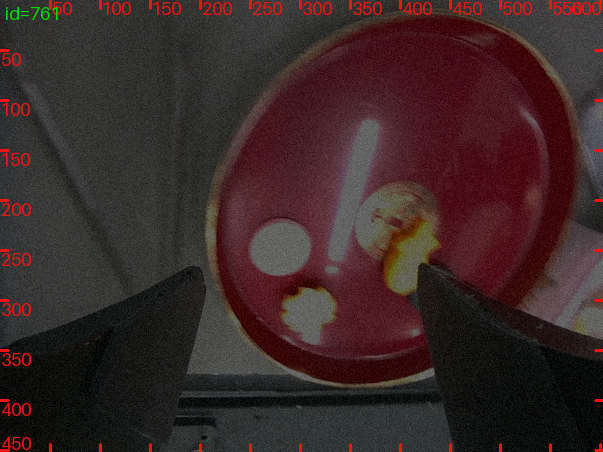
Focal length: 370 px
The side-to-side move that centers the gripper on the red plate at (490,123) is 5.6 inches right.
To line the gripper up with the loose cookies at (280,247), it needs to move 0.8 inches left.
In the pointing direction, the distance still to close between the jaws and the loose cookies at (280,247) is 3.4 inches.
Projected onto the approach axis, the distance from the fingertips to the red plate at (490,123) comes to 6.6 inches.
